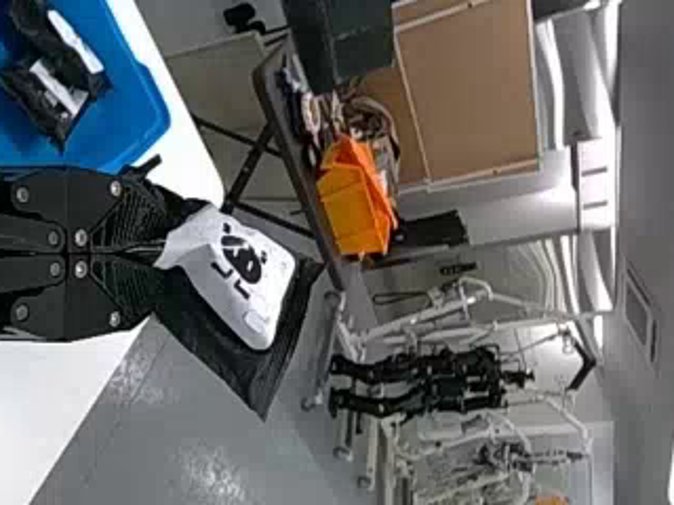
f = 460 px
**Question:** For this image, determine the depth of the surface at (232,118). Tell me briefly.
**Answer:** The distance from the camera to the surface at (232,118) is 204.5 cm.

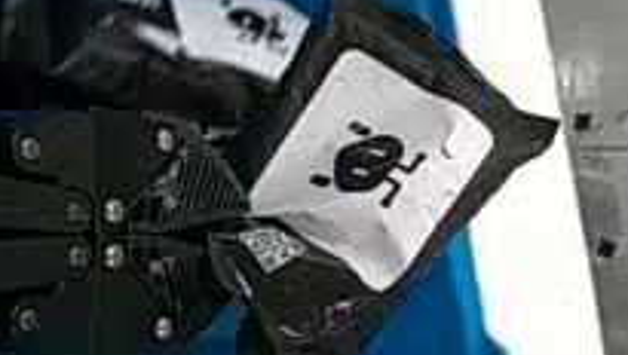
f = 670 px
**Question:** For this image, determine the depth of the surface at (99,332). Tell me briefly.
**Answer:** The distance from the camera to the surface at (99,332) is 15.3 cm.

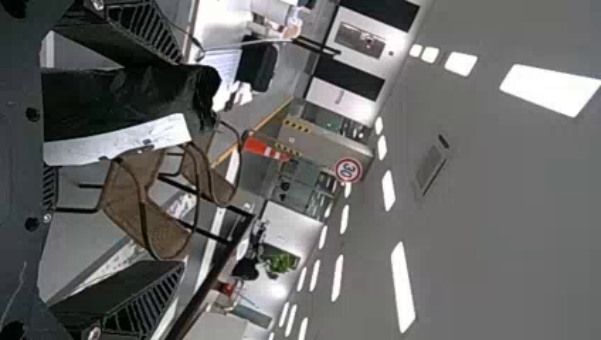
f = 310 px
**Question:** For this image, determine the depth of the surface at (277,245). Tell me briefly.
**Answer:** The distance from the camera to the surface at (277,245) is 1078.7 cm.

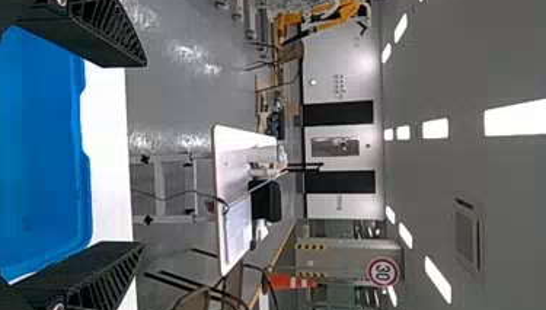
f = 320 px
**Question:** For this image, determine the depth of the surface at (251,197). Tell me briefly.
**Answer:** The distance from the camera to the surface at (251,197) is 160.8 cm.

